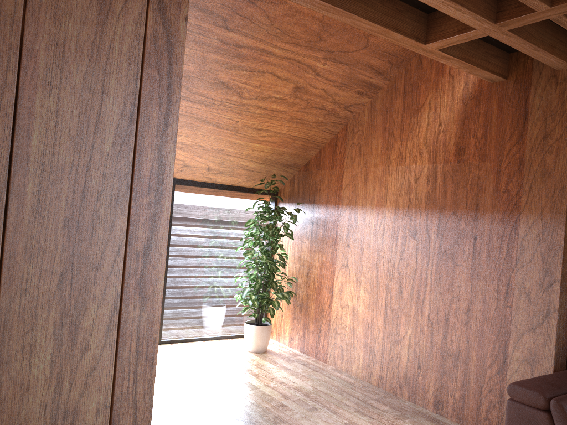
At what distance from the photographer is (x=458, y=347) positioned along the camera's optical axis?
3.33 metres

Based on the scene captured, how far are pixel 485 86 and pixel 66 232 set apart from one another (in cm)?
293

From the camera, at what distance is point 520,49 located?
2.66m

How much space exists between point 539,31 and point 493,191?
3.35ft

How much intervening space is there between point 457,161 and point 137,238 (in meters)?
2.66

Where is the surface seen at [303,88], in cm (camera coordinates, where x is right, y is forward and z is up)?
(9, 386, 100)

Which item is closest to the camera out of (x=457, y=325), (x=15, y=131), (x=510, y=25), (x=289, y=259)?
(x=15, y=131)

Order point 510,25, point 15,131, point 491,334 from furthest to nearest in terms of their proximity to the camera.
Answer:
point 491,334 > point 510,25 > point 15,131

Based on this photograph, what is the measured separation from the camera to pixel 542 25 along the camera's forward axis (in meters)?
2.62

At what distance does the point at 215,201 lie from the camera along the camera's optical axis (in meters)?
4.86

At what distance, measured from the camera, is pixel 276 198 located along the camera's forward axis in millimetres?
5244

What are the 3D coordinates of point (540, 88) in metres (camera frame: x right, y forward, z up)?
(1.52, 3.01, 0.78)

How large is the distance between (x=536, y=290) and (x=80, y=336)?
2.60 metres

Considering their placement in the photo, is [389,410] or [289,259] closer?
[389,410]

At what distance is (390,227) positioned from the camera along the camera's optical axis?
3.91 meters

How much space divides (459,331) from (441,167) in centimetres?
116

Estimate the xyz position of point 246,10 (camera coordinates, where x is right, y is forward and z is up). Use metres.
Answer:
(-0.28, 3.08, 1.29)

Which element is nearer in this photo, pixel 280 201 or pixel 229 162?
pixel 229 162

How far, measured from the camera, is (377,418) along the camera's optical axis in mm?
3256

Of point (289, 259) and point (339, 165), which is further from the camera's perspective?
point (289, 259)

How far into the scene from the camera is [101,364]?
1.33 metres

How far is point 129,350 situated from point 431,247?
2.65 meters

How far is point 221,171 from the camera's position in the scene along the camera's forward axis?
4.66 meters
